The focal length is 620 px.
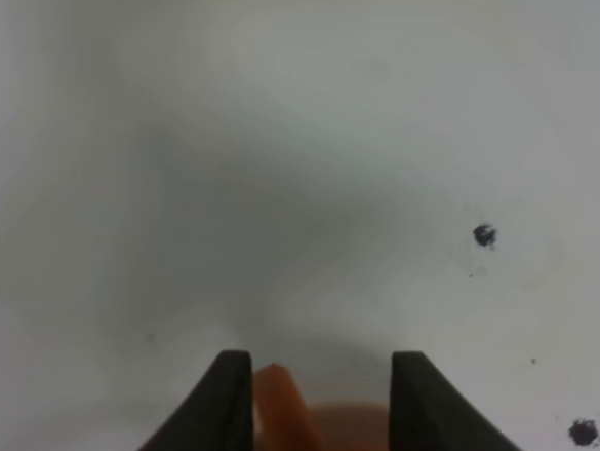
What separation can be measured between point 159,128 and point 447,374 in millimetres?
118

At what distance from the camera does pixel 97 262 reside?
188mm

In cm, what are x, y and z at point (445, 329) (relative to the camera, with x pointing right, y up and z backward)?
(4.6, -3.3, -19.6)

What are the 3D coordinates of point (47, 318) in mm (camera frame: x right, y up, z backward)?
(-73, -27, -183)

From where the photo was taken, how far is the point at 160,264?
19.1cm

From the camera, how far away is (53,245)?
187 millimetres

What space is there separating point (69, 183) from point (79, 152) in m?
0.010

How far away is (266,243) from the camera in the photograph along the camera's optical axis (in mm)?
196

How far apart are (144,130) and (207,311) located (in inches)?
2.35

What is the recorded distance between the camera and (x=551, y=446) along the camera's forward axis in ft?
0.633

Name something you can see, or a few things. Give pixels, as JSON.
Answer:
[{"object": "orange handle", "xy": [280, 414]}]

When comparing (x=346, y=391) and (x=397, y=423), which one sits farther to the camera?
(x=346, y=391)

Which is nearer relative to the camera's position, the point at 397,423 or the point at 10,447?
the point at 397,423

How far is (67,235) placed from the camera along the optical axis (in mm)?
188

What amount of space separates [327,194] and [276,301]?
3.8cm

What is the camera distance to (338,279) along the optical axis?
0.196 meters

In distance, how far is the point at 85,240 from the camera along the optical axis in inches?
7.43

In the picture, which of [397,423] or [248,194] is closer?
[397,423]
